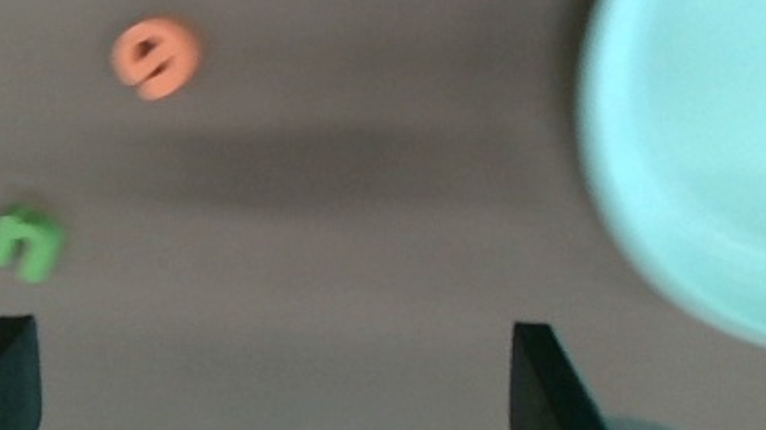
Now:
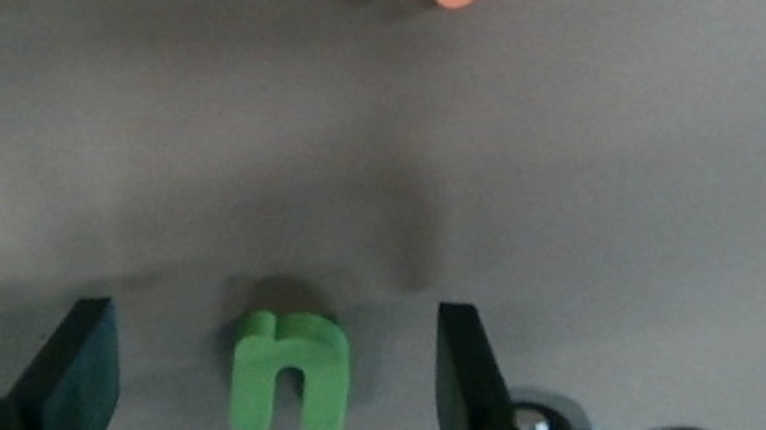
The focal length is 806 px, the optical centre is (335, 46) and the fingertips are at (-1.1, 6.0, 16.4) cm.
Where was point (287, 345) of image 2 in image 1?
[26, 227]
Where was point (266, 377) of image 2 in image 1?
[9, 238]
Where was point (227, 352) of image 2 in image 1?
out of view
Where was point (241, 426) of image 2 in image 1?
out of view
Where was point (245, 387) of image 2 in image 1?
out of view
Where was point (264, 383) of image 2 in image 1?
[7, 241]
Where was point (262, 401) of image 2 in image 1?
[2, 250]
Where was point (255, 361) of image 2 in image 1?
[5, 228]
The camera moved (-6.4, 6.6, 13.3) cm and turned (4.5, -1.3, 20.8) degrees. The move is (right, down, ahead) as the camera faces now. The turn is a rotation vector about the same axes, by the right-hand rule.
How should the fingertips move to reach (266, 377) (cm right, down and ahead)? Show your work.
Match in image 1: (9, 238)
Lens distortion: small
Without the rotation = (9, 238) rotated by (-4.5, 1.3, -20.8) degrees = (123, 406)
Parallax in x = 123 - 266 = -143 px
Pixels from centre = 123 - 335 = -212 px
Depth = (focal length · move right - pixels from centre · move ahead) / parallax = (806 · (-6.4) - (-212) · 13.3) / (-143) = (-5158.4 - (-2819.6)) / (-143) = -2338.8 / (-143) = 16.4 cm
Right of the camera = (x - centre x) · depth / focal length = (266 - 335) · 16.4 / 806 = -1.4 cm
Down from the camera = (y - centre y) · depth / focal length = (377 - 46) · 16.4 / 806 = 6.7 cm
Offset = (right, down, depth) - fingertips = (-1.4, 6.7, 16.4) - (-1.1, 6.0, 16.4) = (-0.3, 0.7, 0.0) cm
Would the fingertips close on that exact spot? yes
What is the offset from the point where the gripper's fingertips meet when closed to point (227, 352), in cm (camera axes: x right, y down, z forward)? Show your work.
Match in image 1: out of view, so can't triangulate
Depth by eye ≈ 16.4 cm
Right of the camera = (x - centre x) · depth / focal length = (227 - 335) · 16.4 / 806 = -2.2 cm
Down from the camera = (y - centre y) · depth / focal length = (352 - 46) · 16.4 / 806 = 6.2 cm
Offset = (right, down, depth) - fingertips = (-2.2, 6.2, 16.4) - (-1.1, 6.0, 16.4) = (-1.1, 0.2, 0.0) cm
Would the fingertips close on that exact spot? yes
